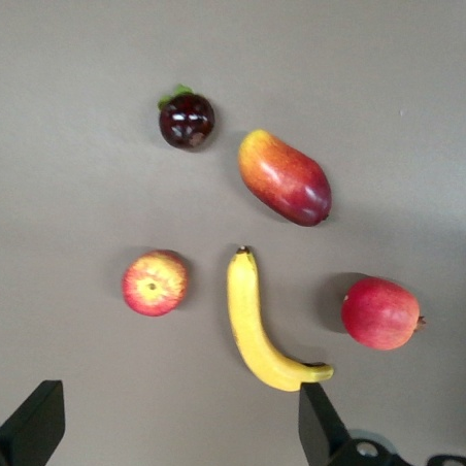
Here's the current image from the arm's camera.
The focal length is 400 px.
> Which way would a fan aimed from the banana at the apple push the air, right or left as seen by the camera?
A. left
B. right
A
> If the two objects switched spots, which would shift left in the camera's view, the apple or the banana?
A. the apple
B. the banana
B
